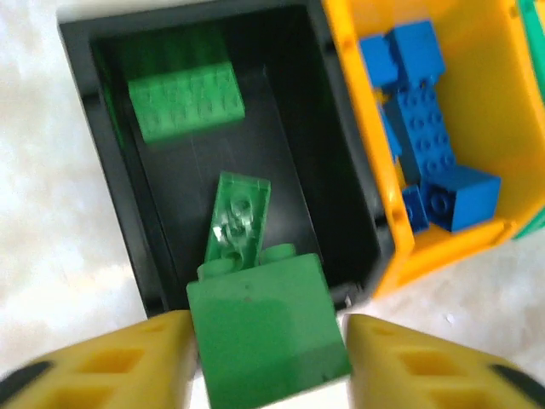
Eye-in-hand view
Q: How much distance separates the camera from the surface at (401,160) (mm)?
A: 251
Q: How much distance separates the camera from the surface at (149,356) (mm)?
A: 66
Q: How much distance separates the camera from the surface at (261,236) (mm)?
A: 206
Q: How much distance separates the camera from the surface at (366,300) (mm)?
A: 207
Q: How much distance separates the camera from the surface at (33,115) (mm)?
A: 200
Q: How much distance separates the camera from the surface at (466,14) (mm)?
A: 211
